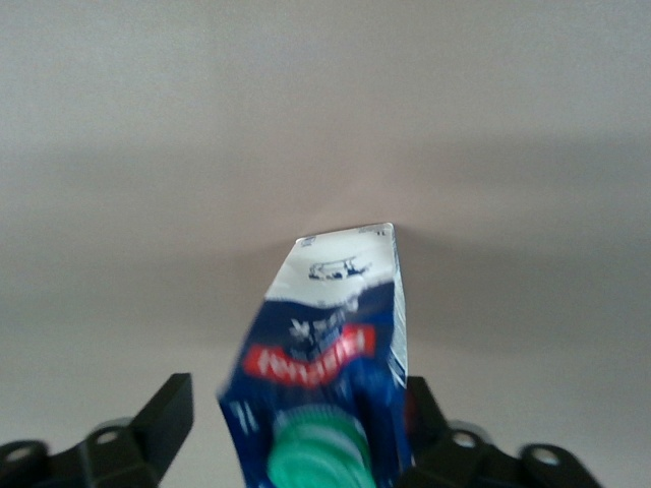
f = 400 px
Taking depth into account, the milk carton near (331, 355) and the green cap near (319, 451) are 0.040 meters apart.
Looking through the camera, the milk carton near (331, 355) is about 0.163 meters away.
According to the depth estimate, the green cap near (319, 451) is 0.131 meters from the camera.
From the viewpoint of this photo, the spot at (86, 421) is 0.395 meters away.
